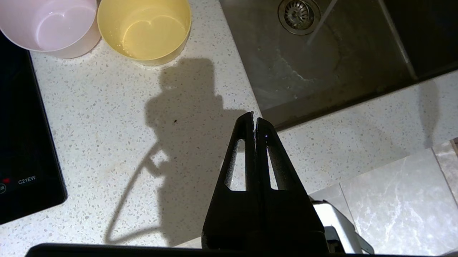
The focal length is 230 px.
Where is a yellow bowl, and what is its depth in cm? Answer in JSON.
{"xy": [144, 25], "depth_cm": 34.6}
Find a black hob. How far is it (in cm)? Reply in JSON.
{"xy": [32, 187], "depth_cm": 30.1}
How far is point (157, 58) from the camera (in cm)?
29.8
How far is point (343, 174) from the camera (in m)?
0.342
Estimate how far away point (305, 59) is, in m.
0.617
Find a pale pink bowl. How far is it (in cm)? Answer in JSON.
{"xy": [50, 26], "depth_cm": 33.4}
